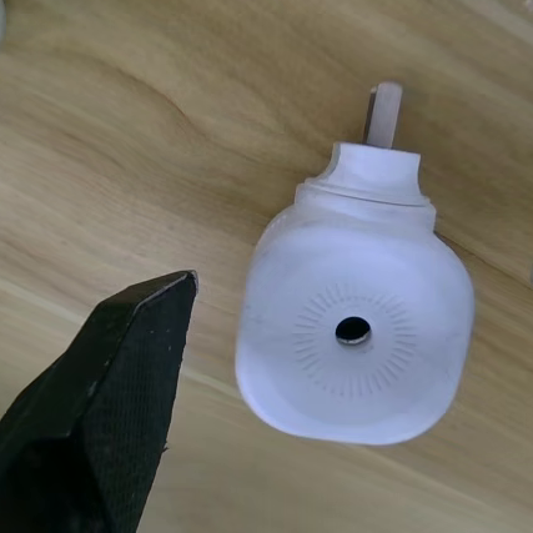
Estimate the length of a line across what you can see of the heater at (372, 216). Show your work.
True span ≈ 8.8 cm
Opposite edges: (338, 440), (393, 84)
Apparent span = √((393 − 338)² + (440 − 84)²) = 360 px
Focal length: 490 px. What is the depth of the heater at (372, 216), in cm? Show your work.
Depth = focal length × true span / apparent span = 490 × 8.8 / 360 = 12.0 cm
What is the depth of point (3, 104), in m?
0.13
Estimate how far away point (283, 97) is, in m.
0.14
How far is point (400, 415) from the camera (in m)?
0.11
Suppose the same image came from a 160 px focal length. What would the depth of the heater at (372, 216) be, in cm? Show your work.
Depth = focal length × true span / apparent span = 160 × 8.8 / 360 = 3.9 cm
